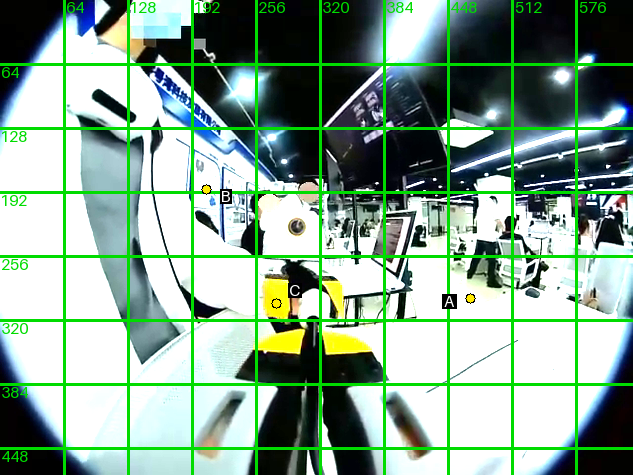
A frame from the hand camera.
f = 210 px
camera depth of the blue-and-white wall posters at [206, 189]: 7 ft
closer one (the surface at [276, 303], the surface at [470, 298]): the surface at [276, 303]
